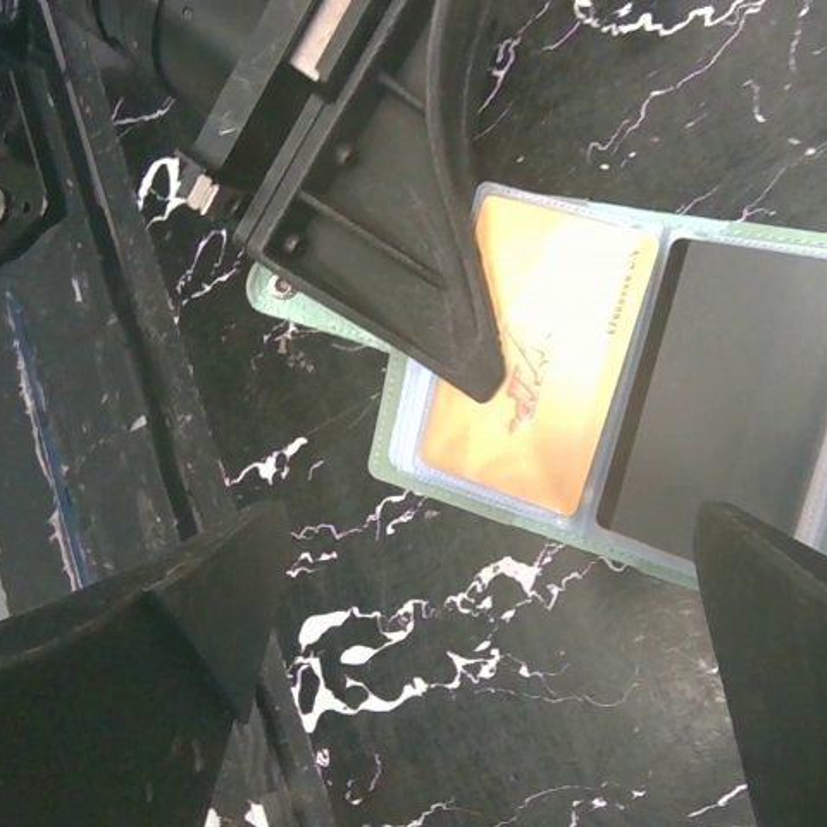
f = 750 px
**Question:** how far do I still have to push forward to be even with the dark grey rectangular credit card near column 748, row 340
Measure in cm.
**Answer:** approximately 6.6 cm

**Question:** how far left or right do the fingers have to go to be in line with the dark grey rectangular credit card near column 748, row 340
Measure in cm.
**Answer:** right by 7.8 cm

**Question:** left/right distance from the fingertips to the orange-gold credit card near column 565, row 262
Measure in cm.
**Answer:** right by 2.9 cm

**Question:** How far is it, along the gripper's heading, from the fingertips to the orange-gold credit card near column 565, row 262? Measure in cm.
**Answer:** approximately 9.7 cm

